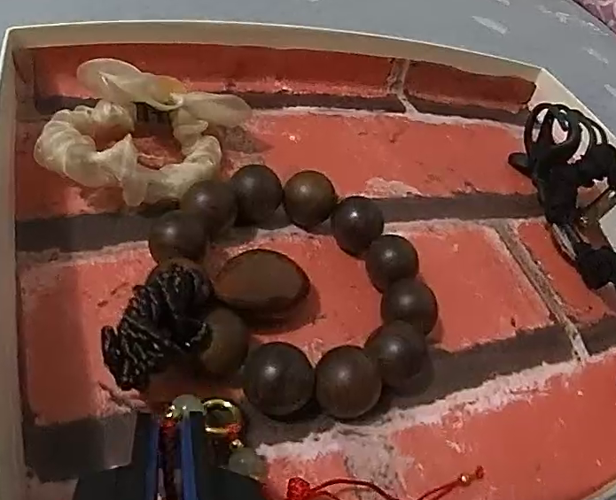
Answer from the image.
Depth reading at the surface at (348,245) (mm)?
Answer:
194 mm
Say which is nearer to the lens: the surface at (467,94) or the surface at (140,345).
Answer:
the surface at (140,345)
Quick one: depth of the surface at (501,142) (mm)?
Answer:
309 mm
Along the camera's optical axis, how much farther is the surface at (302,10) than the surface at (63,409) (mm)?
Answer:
255 mm
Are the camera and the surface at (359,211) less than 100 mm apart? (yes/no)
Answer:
no
